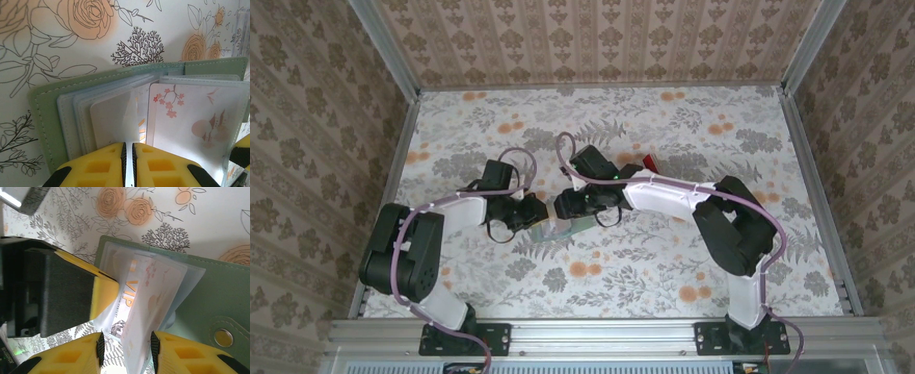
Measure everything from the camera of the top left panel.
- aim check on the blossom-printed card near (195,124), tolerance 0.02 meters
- no
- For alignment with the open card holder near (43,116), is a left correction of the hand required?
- yes
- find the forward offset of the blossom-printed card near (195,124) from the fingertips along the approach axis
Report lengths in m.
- 0.008 meters
